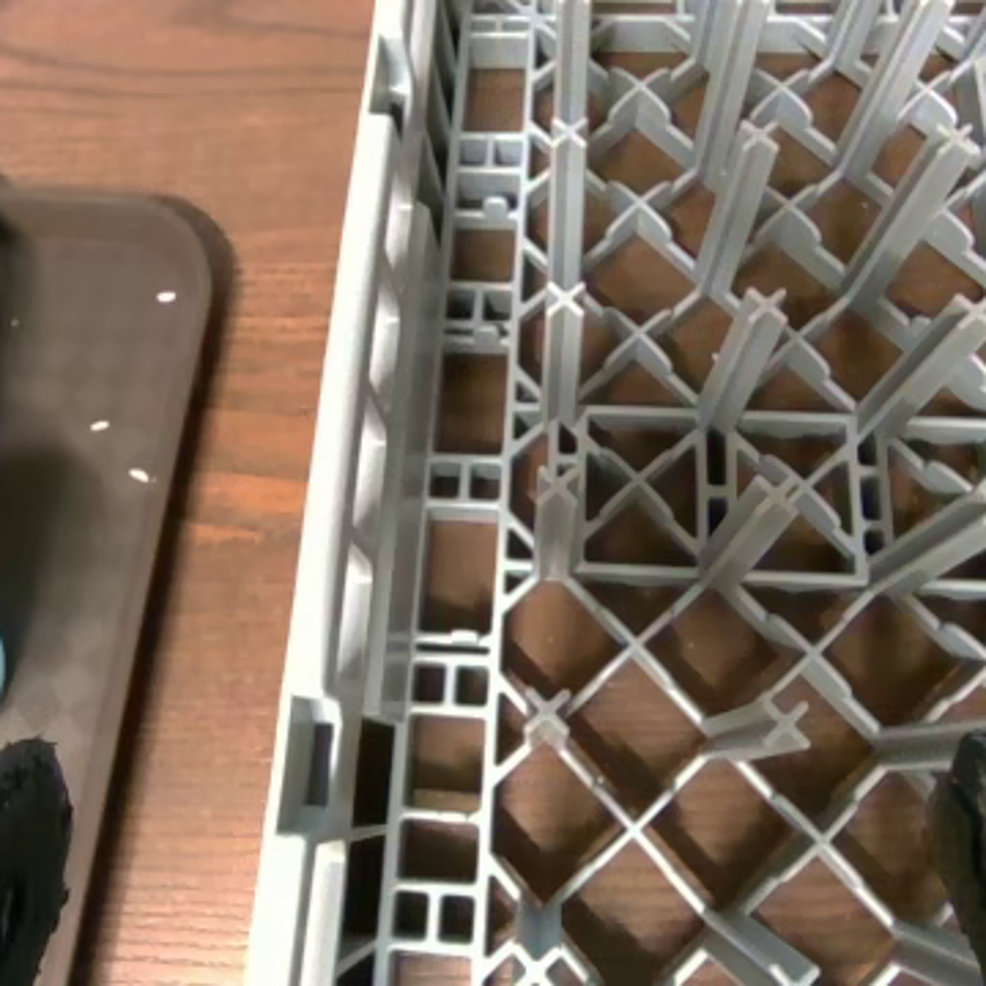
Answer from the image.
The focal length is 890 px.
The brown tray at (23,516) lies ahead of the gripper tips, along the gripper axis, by 21.2 cm.
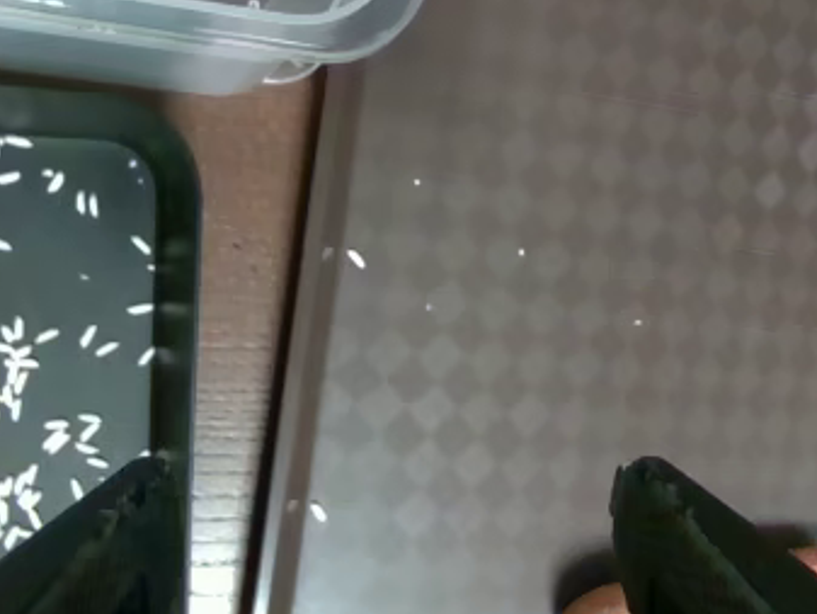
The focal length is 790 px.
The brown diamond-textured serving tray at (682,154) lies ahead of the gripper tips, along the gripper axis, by 19.5 cm.
